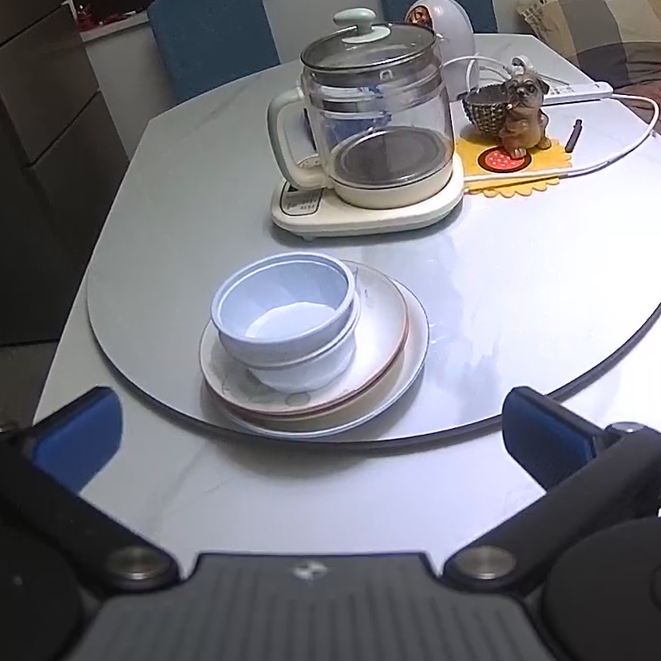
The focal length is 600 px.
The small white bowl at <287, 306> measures 0.12 m across.
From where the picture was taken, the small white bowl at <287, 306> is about 0.55 m away.
